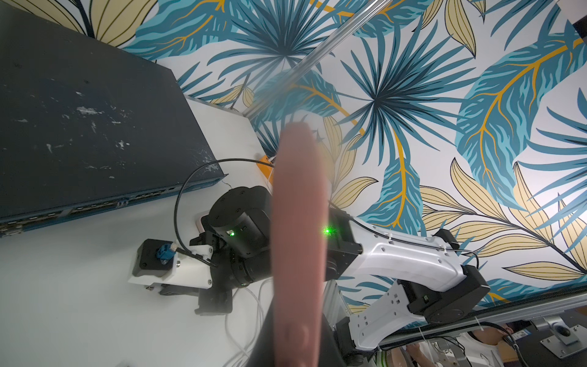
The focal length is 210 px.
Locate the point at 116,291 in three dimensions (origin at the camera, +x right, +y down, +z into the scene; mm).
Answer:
(-233, 135, 271)

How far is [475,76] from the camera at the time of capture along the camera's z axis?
2.024 feet

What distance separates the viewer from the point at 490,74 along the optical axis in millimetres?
604

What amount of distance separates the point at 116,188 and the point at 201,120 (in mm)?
351

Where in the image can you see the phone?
(200, 223)

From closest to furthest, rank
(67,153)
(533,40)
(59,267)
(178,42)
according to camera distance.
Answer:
(59,267), (67,153), (178,42), (533,40)

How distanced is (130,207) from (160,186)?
5.3 cm

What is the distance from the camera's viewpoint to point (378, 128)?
2.398ft

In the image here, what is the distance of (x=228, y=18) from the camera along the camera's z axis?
18.90 inches

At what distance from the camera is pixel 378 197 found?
0.76m

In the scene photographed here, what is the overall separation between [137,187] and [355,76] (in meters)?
0.73

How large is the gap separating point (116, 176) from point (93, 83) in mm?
158

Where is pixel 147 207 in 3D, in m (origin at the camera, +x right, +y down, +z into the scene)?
(-0.252, 0.041, 0.355)

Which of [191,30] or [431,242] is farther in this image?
[191,30]

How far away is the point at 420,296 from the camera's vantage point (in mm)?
384

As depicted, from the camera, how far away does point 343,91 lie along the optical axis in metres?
0.76

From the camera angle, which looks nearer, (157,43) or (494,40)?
(157,43)

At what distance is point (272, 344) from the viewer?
62mm
